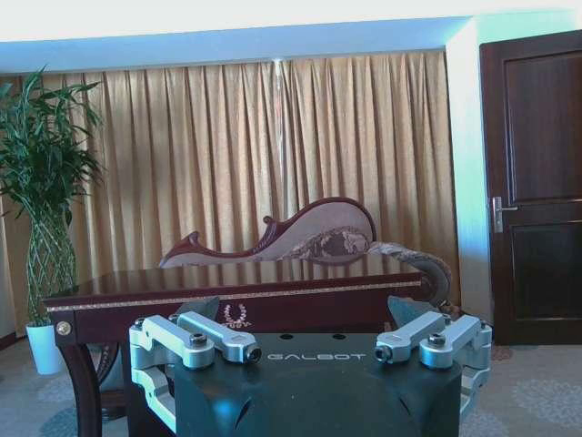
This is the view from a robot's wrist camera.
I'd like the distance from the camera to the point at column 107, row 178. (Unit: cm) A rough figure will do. About 319 centimeters.
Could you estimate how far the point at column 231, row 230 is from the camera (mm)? About 3224 millimeters.
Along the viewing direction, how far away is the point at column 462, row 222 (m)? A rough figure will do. About 2.81 meters.
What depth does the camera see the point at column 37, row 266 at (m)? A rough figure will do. About 2.49 meters.
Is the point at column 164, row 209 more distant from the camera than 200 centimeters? Yes.
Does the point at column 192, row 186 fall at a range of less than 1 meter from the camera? No.
